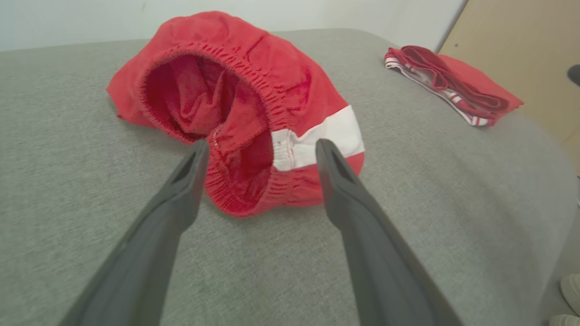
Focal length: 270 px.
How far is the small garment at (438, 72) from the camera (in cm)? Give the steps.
Physical size ≈ 16.6 cm
Edges: (402, 47), (502, 116)
Size in the image = √((502 - 402)² + (116 - 47)²) = 121 px
Distance = focal length · physical size / size in the image = 270 · 16.6 / 121 = 37.0 cm
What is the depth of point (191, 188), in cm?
8.5
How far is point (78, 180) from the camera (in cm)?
16.7
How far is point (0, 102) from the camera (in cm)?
20.2
